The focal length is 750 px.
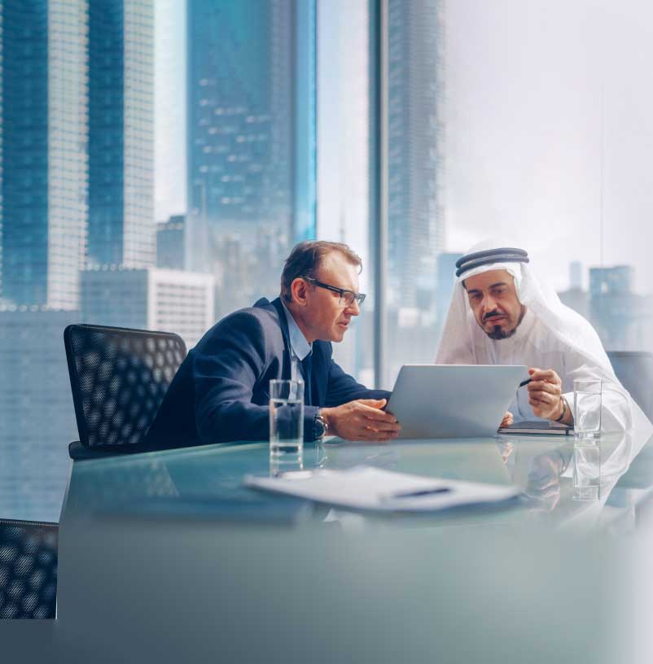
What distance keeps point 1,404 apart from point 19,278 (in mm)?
686

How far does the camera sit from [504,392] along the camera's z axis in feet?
5.67

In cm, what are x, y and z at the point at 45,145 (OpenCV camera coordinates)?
(-152, -101, 404)

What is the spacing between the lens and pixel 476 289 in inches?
104

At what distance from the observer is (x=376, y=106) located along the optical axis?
3840 millimetres

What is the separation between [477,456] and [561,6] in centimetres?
277

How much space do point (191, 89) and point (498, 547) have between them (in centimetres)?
375

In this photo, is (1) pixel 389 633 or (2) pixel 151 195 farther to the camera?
(2) pixel 151 195

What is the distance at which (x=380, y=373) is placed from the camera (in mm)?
3924

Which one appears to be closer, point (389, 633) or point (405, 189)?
point (389, 633)

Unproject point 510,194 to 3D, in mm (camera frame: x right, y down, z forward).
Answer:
(876, -658, 3574)

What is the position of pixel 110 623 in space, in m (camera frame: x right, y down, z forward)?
(-0.24, 0.32, 0.82)

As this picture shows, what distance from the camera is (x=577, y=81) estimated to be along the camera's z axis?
3.42 m

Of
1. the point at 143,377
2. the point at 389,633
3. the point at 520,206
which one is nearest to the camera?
the point at 389,633

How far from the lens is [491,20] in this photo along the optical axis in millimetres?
3648

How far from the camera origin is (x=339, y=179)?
401cm

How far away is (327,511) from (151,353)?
1441mm

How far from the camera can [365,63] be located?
3924 mm

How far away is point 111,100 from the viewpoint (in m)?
4.07

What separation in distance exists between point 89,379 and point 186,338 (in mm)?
2082

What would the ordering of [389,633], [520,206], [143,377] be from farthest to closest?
[520,206] > [143,377] > [389,633]

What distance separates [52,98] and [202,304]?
1.38 metres

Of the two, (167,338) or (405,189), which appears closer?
(167,338)
